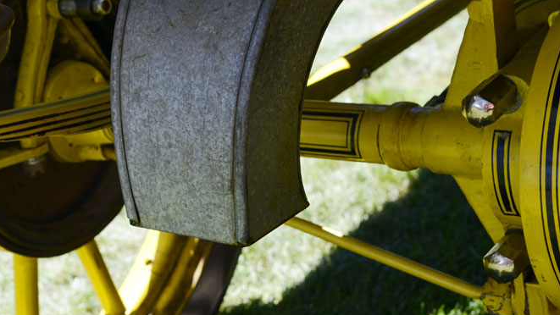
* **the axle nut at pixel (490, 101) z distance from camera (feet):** 5
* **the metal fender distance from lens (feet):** 4
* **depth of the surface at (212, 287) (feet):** 7
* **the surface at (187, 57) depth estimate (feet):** 4
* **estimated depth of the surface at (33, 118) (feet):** 5
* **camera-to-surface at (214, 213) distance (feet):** 4
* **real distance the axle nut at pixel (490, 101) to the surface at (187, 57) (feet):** 1
